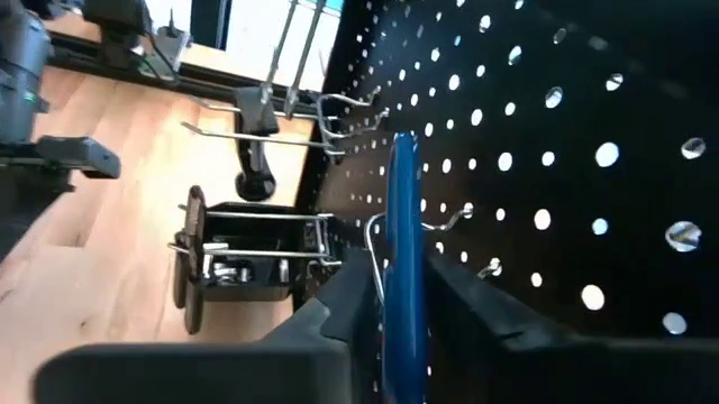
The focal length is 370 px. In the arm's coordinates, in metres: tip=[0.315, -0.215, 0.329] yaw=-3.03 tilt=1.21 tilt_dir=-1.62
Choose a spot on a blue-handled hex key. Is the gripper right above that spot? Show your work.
Blue-handled hex key: at (401, 247)
Where the gripper would land: (401, 265)
Gap right in the picture ≈ -0.008 m
Gap up in the picture ≈ -0.005 m (measured parallel to the ground, though from here the point appears above the landing spot)
Picture right, in the arm's axes = (cos(yaw), sin(yaw)) = (cos(-3.03), sin(-3.03)) = (-0.994, -0.111)
Picture up, in the arm's axes = (-sin(yaw), cos(yaw)) = (0.111, -0.994)
Move = gap right × picture right + gap up × picture up = -0.008 × (-0.994, -0.111) + (-0.005) × (0.111, -0.994) = (0.007, 0.006) m
Target = tip + move = (0.315, -0.215) + (0.007, 0.006) = (0.322, -0.209) m
Distance to move = √(0.007² + 0.006²) = 0.009 m
Lined up (within 0.02 m)? 0.009 < 0.02, so yes
